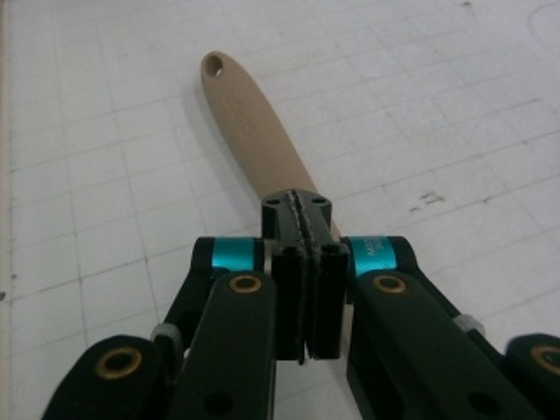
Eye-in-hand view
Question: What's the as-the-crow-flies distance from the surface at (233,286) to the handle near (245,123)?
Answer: That's roughly 97 millimetres.

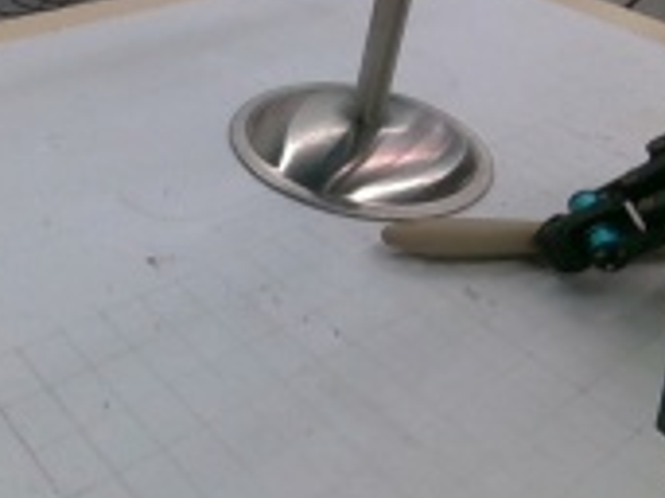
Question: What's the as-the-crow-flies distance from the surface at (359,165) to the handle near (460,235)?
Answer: That's roughly 78 millimetres.

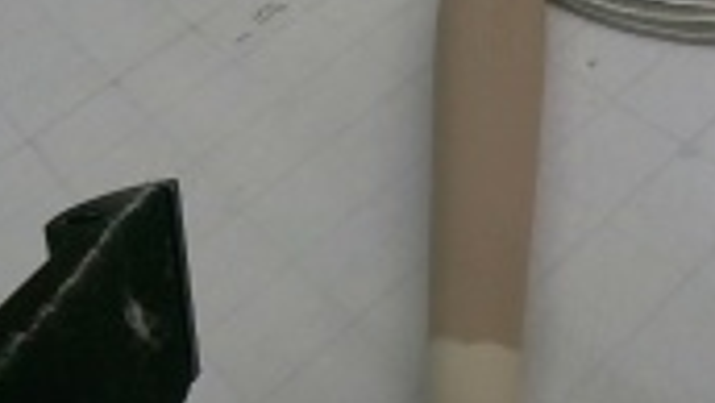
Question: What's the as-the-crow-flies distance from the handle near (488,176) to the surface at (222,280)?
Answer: That's roughly 57 millimetres.

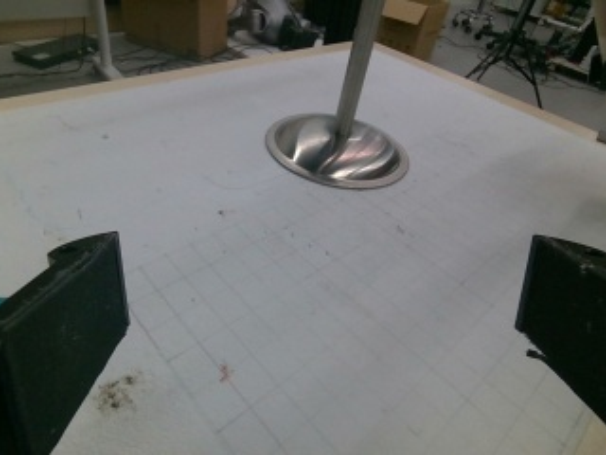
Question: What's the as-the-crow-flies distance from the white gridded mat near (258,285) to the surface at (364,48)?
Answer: That's roughly 231 millimetres.

